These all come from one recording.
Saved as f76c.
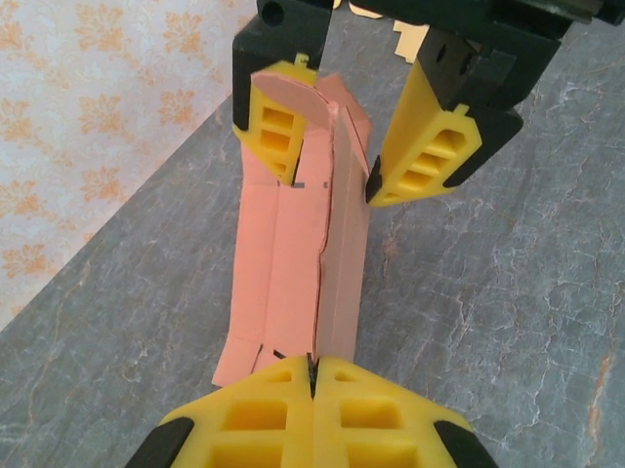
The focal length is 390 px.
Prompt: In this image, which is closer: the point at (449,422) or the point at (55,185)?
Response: the point at (449,422)

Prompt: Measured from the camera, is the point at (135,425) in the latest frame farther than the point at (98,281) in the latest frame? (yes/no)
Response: no

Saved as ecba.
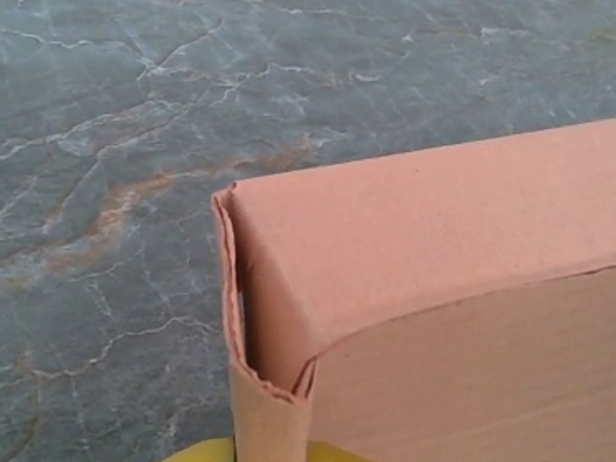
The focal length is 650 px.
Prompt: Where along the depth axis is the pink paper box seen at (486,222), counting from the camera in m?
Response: roughly 0.079 m

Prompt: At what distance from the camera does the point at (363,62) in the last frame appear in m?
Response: roughly 0.270 m

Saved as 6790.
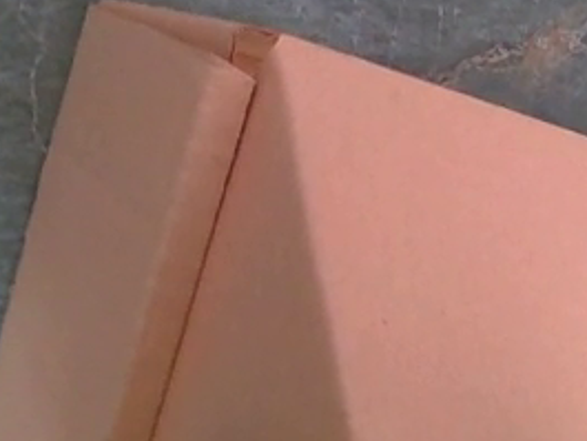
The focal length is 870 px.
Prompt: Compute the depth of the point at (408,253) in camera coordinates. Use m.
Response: roughly 0.100 m

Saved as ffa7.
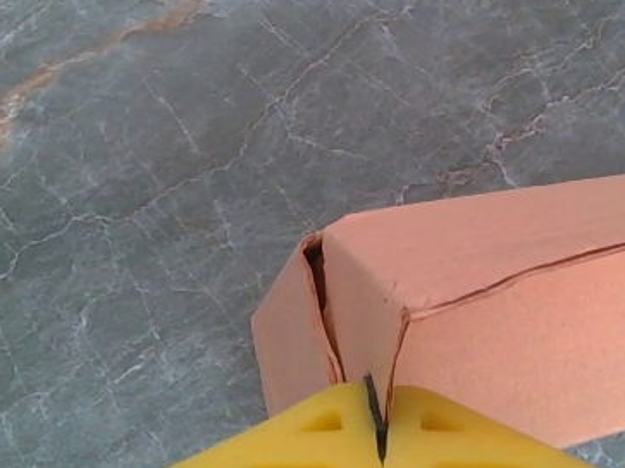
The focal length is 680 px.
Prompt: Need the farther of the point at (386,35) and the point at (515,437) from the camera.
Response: the point at (386,35)

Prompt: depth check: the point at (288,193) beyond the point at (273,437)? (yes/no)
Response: yes

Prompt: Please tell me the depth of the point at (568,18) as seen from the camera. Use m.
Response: roughly 0.251 m

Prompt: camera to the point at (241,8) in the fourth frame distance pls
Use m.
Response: roughly 0.229 m

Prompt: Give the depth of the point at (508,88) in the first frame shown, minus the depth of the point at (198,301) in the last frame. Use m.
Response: -0.098 m

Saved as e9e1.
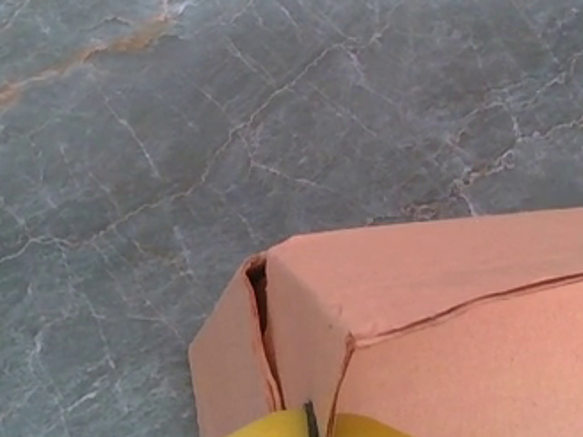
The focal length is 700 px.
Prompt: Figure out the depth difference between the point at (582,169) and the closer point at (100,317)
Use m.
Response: roughly 0.051 m

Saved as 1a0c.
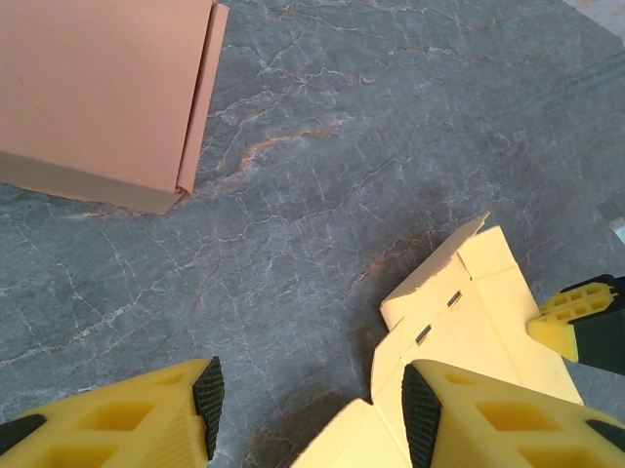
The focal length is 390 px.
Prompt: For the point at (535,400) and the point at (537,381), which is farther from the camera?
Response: the point at (537,381)

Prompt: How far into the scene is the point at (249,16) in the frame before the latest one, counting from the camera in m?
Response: roughly 0.238 m

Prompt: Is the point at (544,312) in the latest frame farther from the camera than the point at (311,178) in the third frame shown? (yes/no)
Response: yes

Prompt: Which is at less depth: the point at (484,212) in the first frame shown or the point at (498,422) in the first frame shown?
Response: the point at (498,422) in the first frame shown

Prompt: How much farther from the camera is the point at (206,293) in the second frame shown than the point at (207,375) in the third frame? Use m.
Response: 0.076 m

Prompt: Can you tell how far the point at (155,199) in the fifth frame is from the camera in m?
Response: roughly 0.212 m

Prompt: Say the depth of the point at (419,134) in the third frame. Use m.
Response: roughly 0.113 m

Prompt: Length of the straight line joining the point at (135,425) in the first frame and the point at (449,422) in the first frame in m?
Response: roughly 0.390 m

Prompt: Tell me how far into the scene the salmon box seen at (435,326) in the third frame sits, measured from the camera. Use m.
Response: roughly 0.096 m

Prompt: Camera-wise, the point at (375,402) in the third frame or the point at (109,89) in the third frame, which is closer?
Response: the point at (375,402) in the third frame

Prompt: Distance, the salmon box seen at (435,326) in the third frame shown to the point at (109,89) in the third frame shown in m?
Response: roughly 0.054 m

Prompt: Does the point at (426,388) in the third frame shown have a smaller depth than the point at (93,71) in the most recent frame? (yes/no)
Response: yes

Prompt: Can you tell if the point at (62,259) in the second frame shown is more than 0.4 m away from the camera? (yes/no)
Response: no

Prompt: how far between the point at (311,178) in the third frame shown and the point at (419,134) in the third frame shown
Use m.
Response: roughly 0.023 m

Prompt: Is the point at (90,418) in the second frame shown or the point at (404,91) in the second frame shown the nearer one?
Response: the point at (90,418) in the second frame shown

